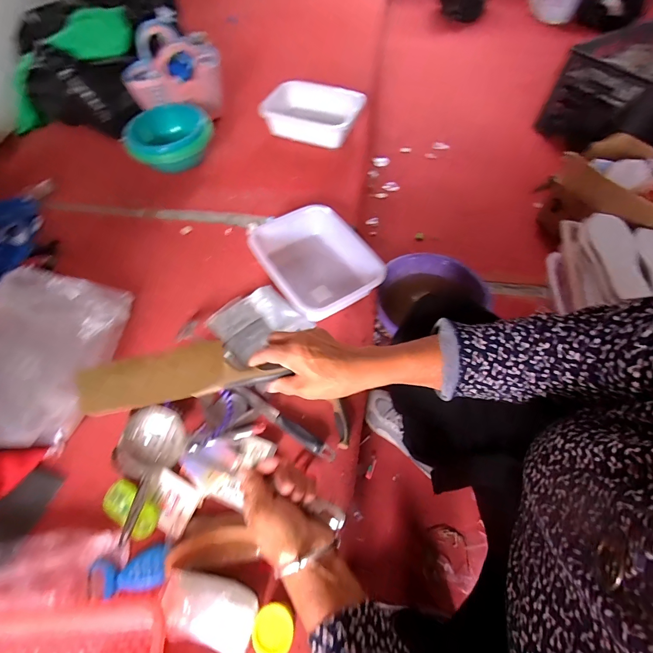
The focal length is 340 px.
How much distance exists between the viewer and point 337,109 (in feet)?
3.642

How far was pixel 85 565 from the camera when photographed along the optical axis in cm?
49.7

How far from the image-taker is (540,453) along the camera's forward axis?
296 mm

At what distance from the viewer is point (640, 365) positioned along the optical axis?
234 mm

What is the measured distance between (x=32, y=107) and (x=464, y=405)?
4.951 ft

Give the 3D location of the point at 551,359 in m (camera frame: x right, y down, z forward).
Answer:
(0.209, 0.030, 0.316)

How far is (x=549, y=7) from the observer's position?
75.36 inches

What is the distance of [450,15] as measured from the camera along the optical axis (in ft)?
6.841

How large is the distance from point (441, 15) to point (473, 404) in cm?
252.8

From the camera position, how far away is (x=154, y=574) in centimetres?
49.2

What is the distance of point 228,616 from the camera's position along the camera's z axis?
0.445m

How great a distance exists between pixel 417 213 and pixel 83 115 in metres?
1.154

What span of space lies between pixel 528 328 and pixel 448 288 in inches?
24.74

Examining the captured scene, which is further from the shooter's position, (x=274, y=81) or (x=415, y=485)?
(x=274, y=81)

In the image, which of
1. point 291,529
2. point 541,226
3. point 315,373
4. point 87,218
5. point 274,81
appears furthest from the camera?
point 274,81

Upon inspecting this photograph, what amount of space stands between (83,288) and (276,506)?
0.672 metres

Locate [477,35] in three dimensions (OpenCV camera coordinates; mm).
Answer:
(810, -1564, 1830)

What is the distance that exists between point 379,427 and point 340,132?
848 mm

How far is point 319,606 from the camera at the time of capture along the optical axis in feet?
0.878

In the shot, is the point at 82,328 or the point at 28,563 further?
the point at 82,328

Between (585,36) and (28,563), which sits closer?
(28,563)

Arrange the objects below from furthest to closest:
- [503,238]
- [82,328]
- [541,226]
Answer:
[503,238]
[541,226]
[82,328]

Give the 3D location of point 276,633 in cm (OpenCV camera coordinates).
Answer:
(-6.1, 37.8, 41.1)
